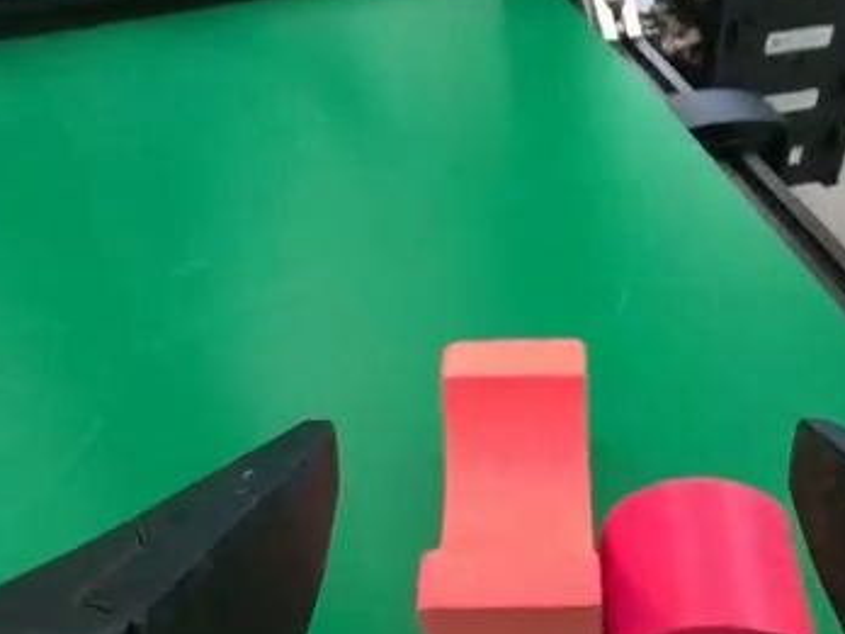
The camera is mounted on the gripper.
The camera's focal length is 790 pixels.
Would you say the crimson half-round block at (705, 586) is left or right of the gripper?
right
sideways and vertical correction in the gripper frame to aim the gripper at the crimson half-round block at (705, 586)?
right 2.6 centimetres and down 3.0 centimetres
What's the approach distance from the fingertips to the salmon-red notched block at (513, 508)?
2.8 centimetres
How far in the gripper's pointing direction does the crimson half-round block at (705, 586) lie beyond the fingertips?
1.4 centimetres
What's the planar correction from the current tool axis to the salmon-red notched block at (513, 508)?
left 0.6 centimetres and down 2.4 centimetres
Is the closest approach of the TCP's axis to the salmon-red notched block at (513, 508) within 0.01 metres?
nope
